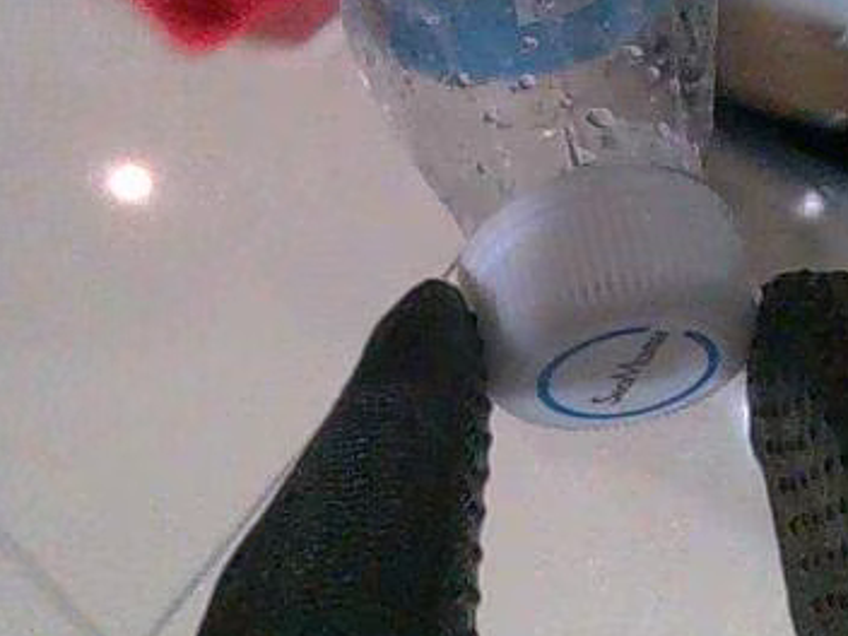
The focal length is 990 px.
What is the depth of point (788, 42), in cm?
45.5
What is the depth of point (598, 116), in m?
0.115
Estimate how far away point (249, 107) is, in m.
0.640
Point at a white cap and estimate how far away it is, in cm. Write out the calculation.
Position in the image: (608, 285)
Edge pixels: (480, 325), (742, 262)
Apparent span = sqrt((742 - 480)^2 + (325 - 262)^2) = 269 px
Physical span ≈ 2.6 cm
Distance = focal length * physical span / apparent span = 990 * 2.6 / 269 = 9.6 cm
